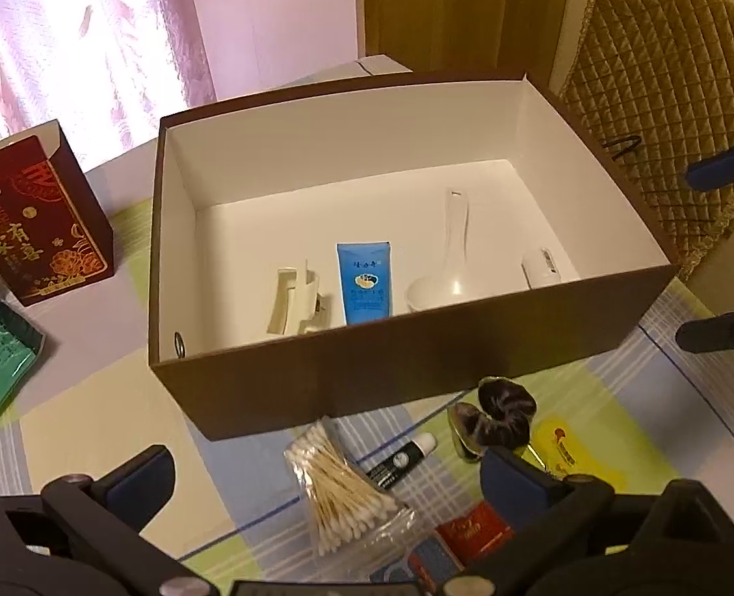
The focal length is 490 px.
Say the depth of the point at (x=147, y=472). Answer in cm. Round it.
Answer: 11 centimetres
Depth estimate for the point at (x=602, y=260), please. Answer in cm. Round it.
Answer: 37 centimetres
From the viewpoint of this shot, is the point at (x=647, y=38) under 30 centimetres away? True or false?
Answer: false
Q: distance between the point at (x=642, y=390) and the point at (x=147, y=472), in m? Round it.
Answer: 0.38 metres
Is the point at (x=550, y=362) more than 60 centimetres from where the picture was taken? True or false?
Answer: false
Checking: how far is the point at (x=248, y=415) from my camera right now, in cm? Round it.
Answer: 30 centimetres
